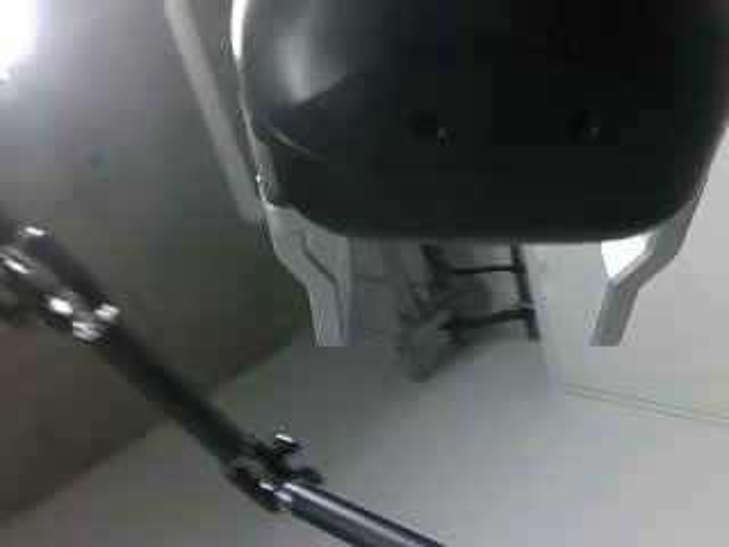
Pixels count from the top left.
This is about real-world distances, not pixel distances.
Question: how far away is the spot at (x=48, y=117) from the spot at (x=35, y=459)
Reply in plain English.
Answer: Roughly 1.00 m in a straight line.

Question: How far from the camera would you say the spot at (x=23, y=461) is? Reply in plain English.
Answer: Approximately 2.09 m.

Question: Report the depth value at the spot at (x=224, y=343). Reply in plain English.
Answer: Estimated at 2.51 m.

